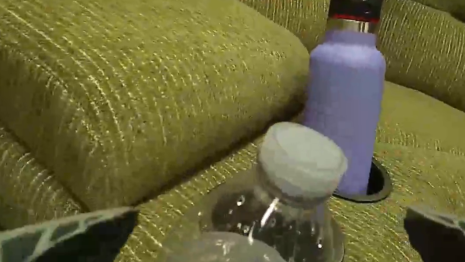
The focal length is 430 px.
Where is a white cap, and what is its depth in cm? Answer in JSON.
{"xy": [304, 162], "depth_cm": 12.6}
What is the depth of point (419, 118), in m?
0.782
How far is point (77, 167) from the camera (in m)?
0.256
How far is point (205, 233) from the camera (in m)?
0.135
